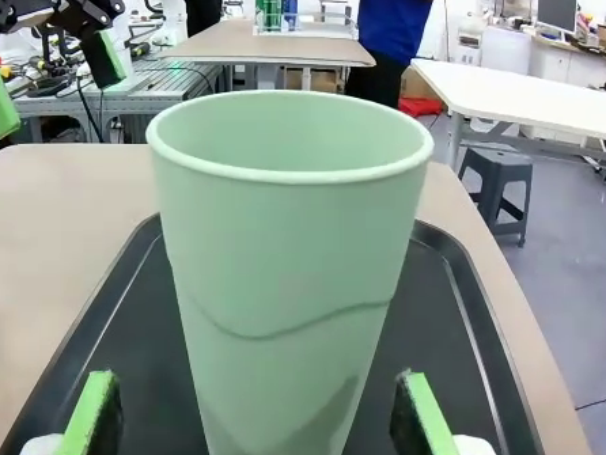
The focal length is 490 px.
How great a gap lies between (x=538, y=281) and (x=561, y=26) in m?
2.120

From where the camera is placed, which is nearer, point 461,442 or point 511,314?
point 461,442

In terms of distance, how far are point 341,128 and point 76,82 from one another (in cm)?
159.8

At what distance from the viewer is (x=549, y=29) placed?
3.209 m

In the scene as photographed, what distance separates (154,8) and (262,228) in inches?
90.77

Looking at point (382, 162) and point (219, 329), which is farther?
point (382, 162)

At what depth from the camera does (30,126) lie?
1449mm

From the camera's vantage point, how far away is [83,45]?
299 mm

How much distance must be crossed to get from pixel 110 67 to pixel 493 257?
1.115 feet

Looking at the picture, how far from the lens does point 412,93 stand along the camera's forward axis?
3.668 metres

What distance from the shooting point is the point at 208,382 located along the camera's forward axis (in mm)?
169

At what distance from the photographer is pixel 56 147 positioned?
59.1cm

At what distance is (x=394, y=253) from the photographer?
0.145m

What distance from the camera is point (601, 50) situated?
301.3 cm

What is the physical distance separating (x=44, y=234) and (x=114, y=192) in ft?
0.323

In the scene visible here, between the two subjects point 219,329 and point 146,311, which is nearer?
point 219,329

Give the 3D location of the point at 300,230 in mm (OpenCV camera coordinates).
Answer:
(0, 1, 124)

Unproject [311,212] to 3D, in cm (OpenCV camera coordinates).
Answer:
(0.2, -0.4, 12.1)

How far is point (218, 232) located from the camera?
0.129 metres

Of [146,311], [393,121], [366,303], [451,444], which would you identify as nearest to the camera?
[451,444]

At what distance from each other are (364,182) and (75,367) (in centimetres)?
21.9

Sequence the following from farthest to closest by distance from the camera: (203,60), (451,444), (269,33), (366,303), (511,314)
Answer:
(269,33)
(203,60)
(511,314)
(366,303)
(451,444)

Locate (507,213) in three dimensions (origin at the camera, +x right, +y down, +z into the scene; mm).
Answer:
(1028, -73, 2316)
